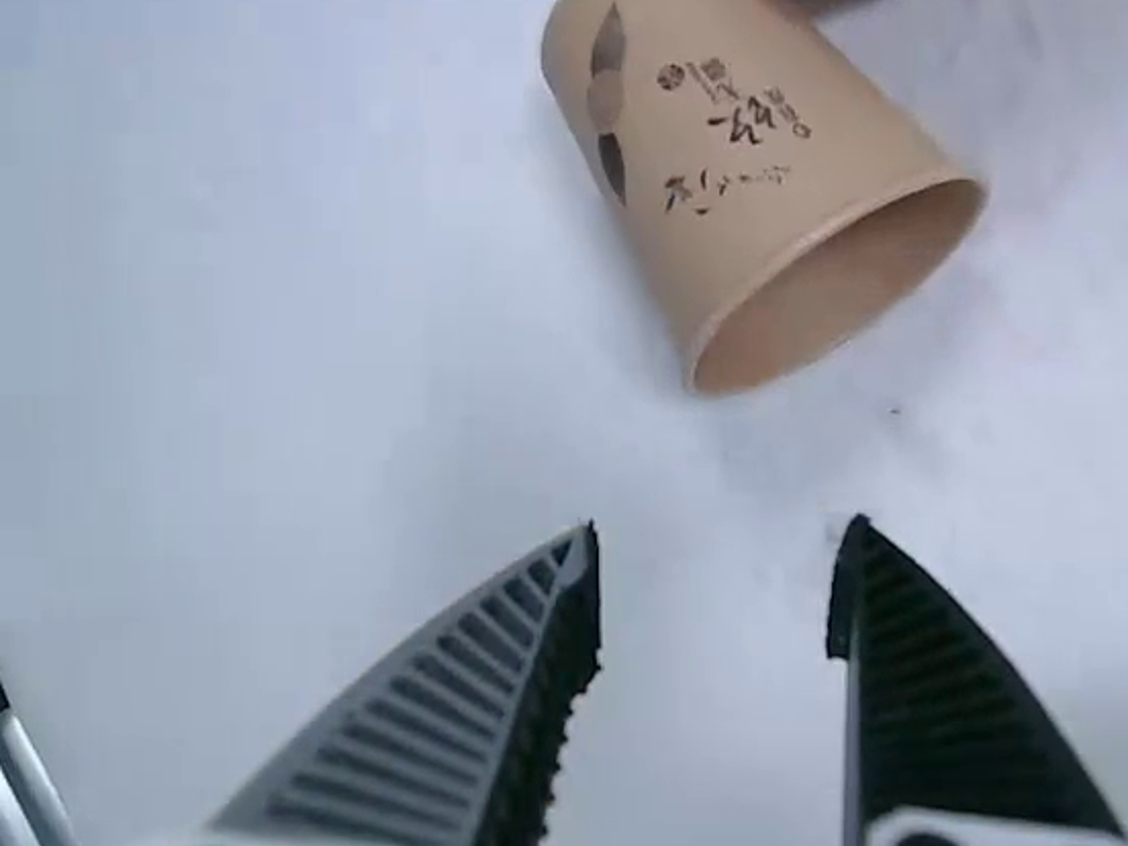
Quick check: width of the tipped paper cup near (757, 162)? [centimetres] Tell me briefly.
I'd estimate 5.9 cm.
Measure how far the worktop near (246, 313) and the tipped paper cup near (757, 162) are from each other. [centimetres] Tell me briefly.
Best guess: 24.4 cm.
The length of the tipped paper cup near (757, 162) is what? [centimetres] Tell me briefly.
around 10.3 cm
